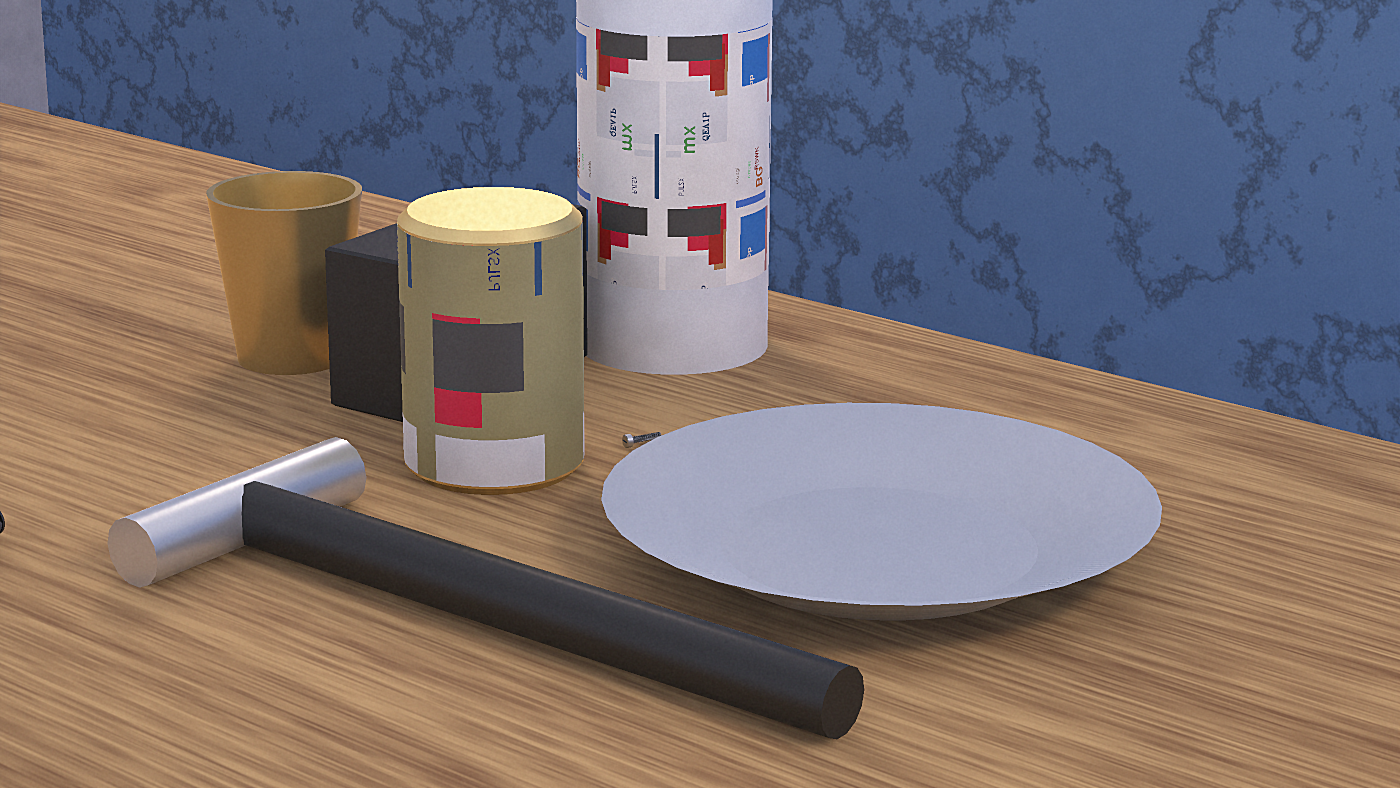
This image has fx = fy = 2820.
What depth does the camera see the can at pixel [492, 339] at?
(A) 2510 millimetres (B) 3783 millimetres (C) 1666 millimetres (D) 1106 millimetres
(D) 1106 millimetres
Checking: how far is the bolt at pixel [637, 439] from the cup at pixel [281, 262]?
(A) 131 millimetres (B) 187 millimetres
(B) 187 millimetres
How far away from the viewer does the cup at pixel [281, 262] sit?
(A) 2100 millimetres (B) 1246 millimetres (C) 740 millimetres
(B) 1246 millimetres
